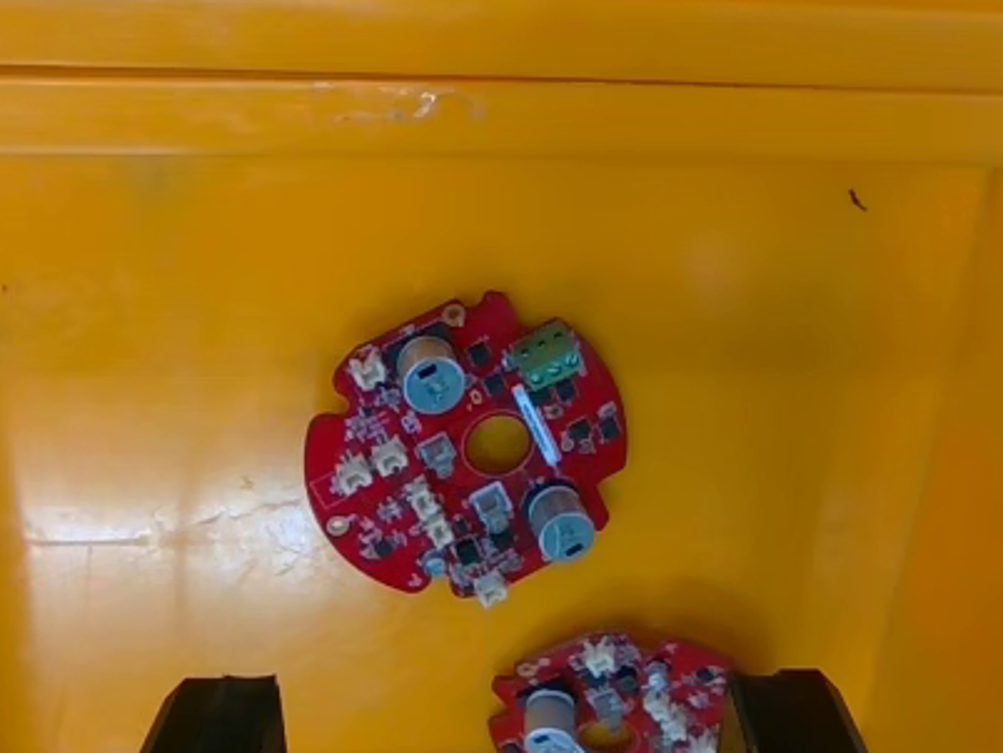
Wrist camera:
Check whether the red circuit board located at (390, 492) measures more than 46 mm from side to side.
yes
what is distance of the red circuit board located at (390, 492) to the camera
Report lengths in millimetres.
approx. 273 mm
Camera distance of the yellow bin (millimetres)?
approx. 189 mm
